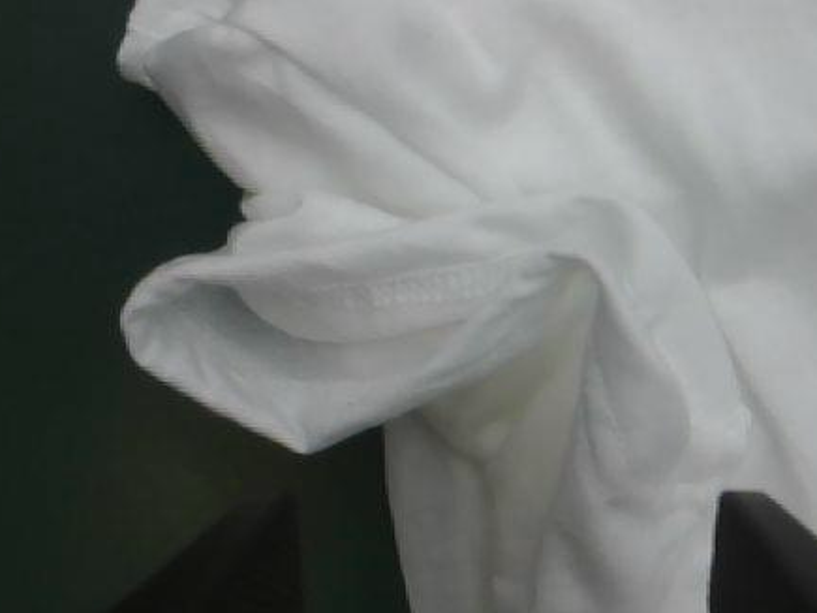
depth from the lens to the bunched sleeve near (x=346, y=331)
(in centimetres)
Approximately 19.1 centimeters.

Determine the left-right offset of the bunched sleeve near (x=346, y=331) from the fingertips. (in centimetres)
Maybe 3.4 centimeters left.

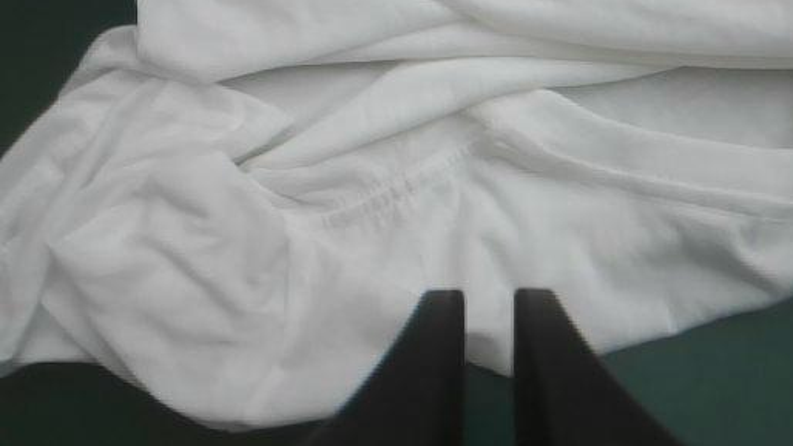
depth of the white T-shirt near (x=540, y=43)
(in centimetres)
Approximately 28.8 centimeters.

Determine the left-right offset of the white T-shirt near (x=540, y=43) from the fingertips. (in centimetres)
Maybe 2.0 centimeters right.

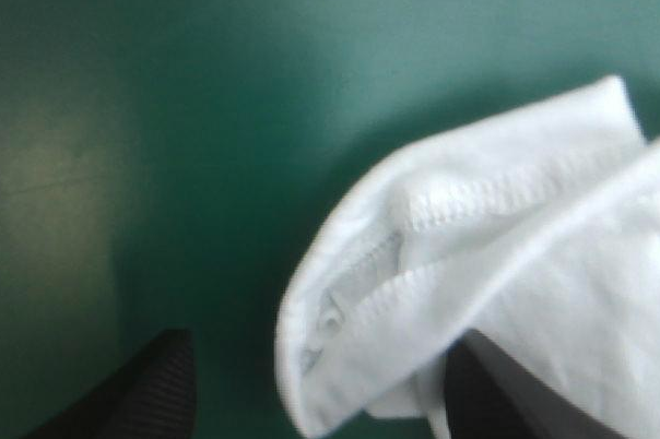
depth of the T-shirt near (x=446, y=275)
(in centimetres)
Approximately 12.0 centimeters.

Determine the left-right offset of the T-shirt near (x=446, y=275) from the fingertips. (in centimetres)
Maybe 2.6 centimeters right.

